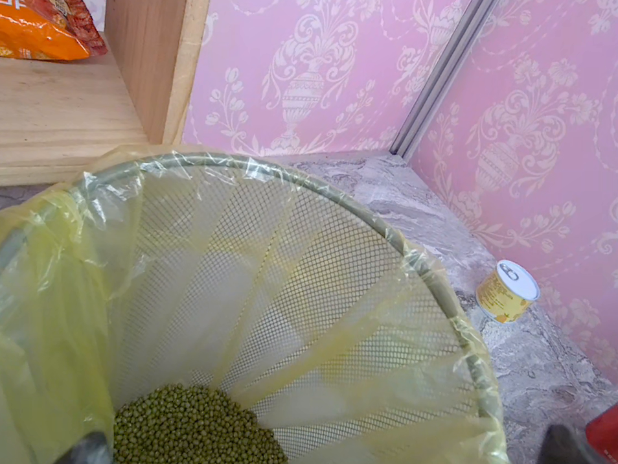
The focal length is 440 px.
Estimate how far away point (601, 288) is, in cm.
74.6
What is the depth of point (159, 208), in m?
0.254
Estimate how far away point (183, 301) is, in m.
0.317
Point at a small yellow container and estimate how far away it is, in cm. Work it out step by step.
Position in the image: (507, 293)
Opposite edges: (488, 312), (526, 271)
Apparent size = √((526 - 488)² + (312 - 271)²) = 56 px
Real size ≈ 9.0 cm
Distance from the camera = focal length × real size / apparent size = 440 × 9.0 / 56 = 70.7 cm
